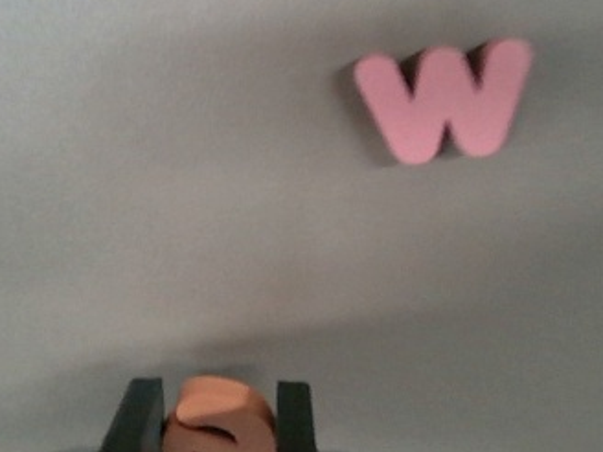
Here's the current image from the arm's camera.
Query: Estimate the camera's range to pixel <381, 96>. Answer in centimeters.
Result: 15.1cm.
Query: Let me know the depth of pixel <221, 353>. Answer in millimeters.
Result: 178mm.
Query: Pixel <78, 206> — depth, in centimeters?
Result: 16.4cm.
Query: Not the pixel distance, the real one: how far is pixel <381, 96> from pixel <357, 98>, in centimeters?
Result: 0.8cm.
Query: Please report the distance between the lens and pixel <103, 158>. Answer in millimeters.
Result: 160mm.
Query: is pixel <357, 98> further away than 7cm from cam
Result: Yes.
